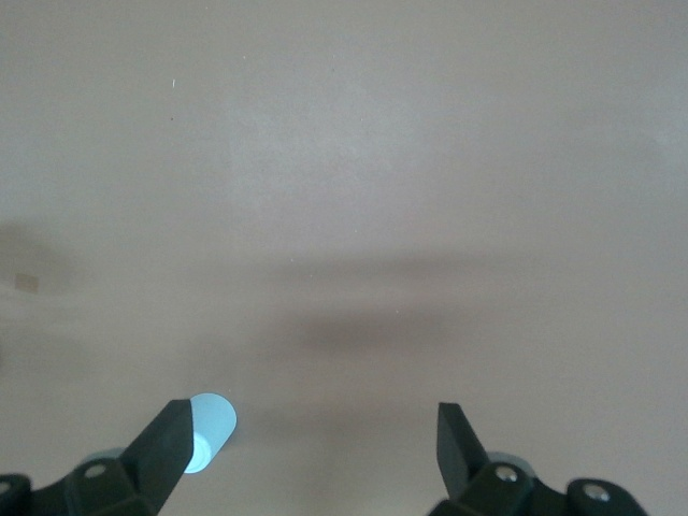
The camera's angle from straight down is 9°.
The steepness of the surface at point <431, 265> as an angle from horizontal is 0°.
